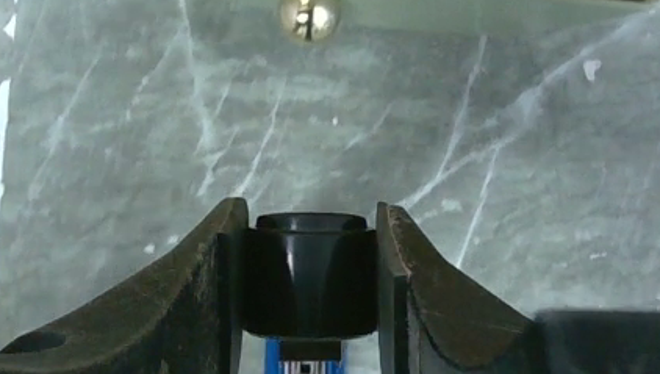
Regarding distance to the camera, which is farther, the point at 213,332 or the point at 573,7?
the point at 573,7

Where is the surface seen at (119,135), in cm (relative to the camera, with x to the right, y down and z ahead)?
(-9.2, -2.3, 30.0)

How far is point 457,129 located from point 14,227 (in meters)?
0.199

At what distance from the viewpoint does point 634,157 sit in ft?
0.966

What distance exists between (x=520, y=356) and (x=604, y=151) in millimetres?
274

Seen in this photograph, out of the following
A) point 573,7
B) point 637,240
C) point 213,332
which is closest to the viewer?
point 213,332

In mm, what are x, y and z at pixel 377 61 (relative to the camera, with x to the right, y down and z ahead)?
(21, -56, 297)

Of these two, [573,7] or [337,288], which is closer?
[337,288]

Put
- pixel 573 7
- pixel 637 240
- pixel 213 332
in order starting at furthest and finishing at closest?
pixel 637 240 > pixel 573 7 > pixel 213 332

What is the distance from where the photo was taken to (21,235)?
30.0cm

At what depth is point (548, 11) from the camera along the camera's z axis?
0.221 m

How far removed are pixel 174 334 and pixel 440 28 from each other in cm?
20.4

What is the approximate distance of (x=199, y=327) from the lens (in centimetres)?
10.4

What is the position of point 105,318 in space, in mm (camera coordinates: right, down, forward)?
(-29, 17, 90)

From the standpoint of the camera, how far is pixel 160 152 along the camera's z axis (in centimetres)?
29.9

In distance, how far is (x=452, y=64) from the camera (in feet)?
0.973

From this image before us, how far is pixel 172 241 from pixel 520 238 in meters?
0.151

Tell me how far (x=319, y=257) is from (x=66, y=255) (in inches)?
7.67

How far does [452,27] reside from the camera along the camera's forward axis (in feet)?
0.866

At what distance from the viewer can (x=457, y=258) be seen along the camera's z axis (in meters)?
0.296

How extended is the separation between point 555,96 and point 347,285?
0.189m

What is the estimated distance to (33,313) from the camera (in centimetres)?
30.0

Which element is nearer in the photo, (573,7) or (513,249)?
(573,7)
